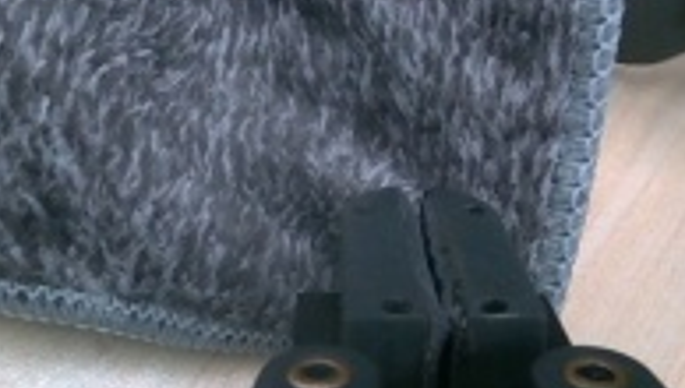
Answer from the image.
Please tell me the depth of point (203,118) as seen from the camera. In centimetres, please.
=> Close to 10.8cm.
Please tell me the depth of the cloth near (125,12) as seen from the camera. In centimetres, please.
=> Close to 11.1cm.
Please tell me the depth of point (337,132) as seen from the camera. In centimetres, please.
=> Close to 11.7cm.
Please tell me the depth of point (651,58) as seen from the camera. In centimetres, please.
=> Close to 15.3cm.
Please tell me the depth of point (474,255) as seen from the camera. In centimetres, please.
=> Close to 8.9cm.
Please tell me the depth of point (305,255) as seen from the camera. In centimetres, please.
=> Close to 10.2cm.
